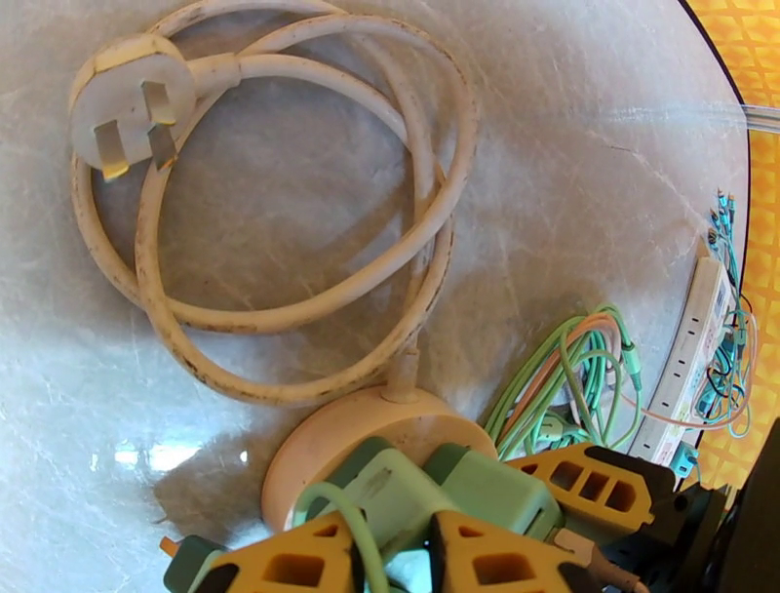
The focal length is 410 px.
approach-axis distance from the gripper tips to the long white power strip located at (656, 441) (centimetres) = 16
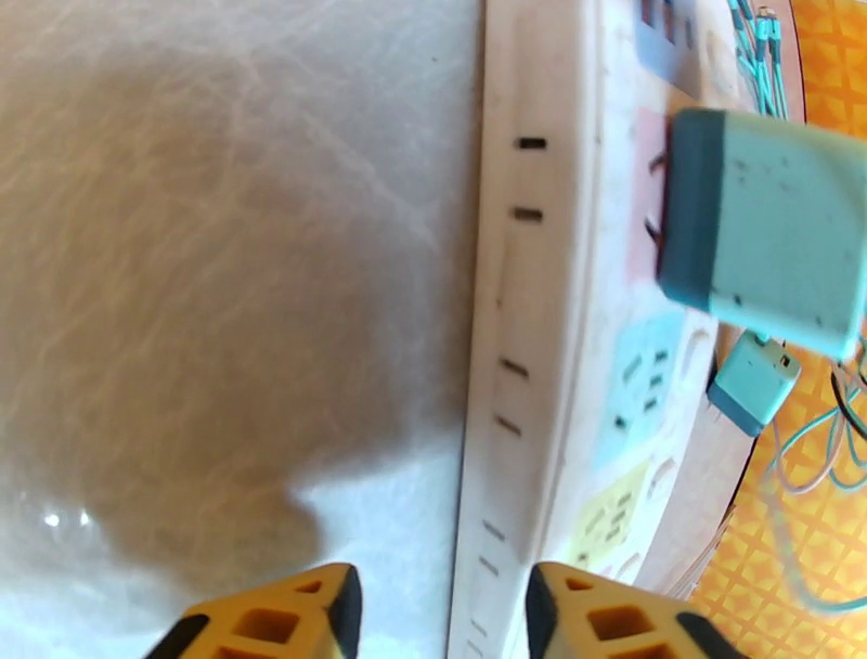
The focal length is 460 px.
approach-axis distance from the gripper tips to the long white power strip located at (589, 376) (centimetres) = 1
